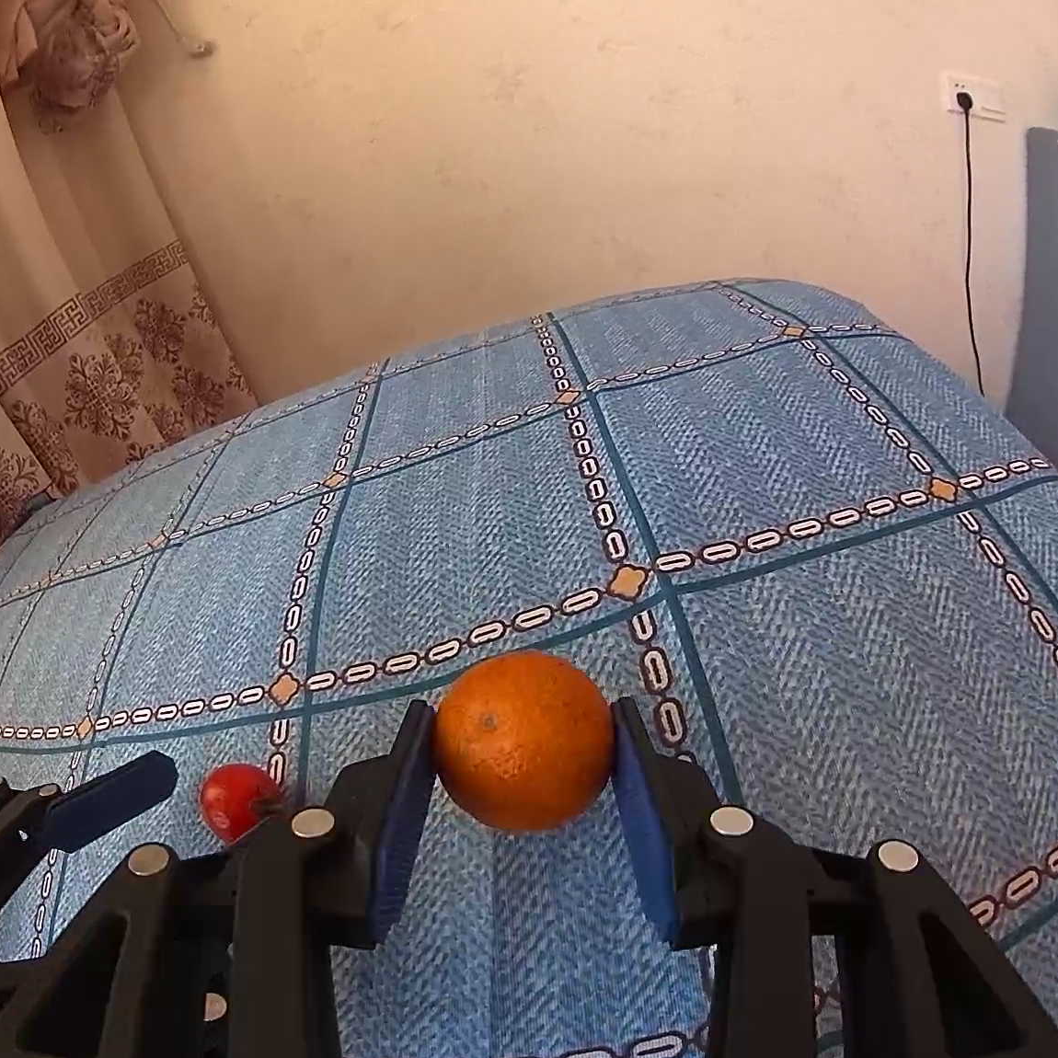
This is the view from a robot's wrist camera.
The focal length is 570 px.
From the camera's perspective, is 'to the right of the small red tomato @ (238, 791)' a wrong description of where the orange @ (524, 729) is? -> No.
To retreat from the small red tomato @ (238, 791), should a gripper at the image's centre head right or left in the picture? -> Right.
